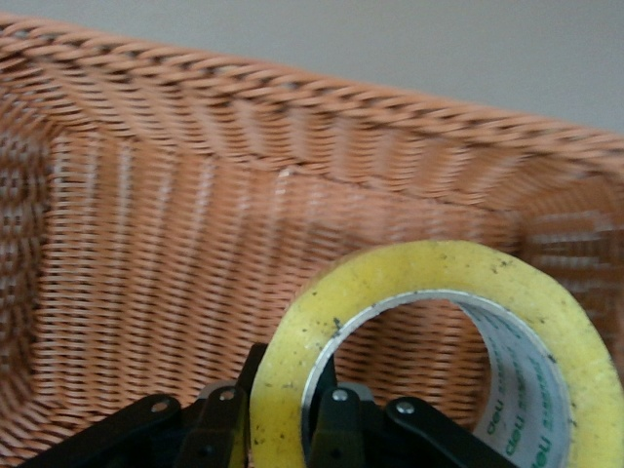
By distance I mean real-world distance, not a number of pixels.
How distant is pixel (383, 253) from pixel (565, 57)? I'd say 0.184 meters.
What's the depth of pixel (526, 321) in this frame? That's 0.110 meters.
how far between pixel (526, 321) and pixel (393, 266) Best guess: 0.042 meters.
Under 0.37 meters from the camera, pixel (203, 47)? Yes.
What's the camera's distance to pixel (497, 428)? Its depth is about 0.153 meters.
Depth of pixel (383, 253) from the viewer? That's 0.115 meters.
Next: depth of pixel (175, 40) minus depth of pixel (393, 266). The gap is 0.104 meters.
